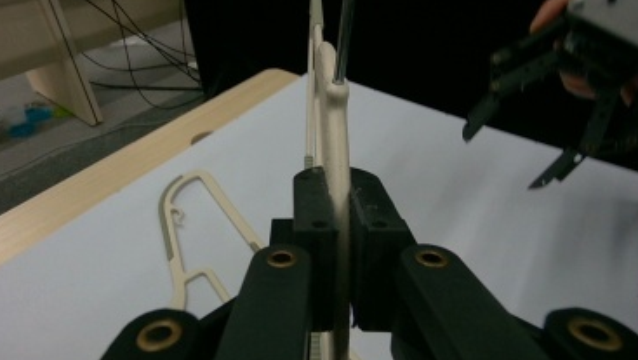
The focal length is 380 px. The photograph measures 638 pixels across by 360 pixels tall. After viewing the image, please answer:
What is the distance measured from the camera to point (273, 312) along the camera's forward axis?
0.188 ft

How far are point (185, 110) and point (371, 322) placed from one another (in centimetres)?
184.7

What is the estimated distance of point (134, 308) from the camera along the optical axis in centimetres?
32.4

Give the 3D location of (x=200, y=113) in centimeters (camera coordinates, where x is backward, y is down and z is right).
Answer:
(-60.0, -10.7, -19.1)

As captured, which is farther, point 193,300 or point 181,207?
point 181,207

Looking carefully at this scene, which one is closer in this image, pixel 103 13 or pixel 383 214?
pixel 383 214

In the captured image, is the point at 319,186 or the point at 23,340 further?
the point at 23,340

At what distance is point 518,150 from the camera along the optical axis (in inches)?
20.37

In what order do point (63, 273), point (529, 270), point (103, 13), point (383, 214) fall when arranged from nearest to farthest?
point (383, 214), point (63, 273), point (529, 270), point (103, 13)

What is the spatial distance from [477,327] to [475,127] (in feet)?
0.932

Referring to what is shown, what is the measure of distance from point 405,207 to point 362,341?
0.167m

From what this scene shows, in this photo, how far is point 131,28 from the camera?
62.84 inches

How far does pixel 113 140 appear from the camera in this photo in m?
1.591

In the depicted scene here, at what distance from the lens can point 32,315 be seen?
31.4cm

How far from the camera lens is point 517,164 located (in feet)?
1.622

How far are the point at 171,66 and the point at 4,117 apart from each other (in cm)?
83.3

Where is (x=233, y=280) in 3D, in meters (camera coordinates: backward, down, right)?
(-0.350, 0.094, -0.080)

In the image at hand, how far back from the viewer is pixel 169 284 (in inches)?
13.51

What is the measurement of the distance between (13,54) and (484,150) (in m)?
1.601

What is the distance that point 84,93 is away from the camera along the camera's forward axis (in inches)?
61.07

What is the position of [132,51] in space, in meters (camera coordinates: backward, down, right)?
(-2.241, -0.790, -1.142)

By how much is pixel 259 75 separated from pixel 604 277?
22.95 inches

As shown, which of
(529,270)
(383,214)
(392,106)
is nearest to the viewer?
(383,214)
